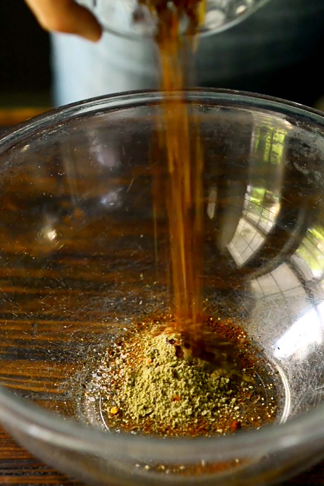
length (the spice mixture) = 8.6 centimetres.
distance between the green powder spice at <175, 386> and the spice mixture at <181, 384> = 0.3 centimetres.
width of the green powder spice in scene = 5.2 centimetres.
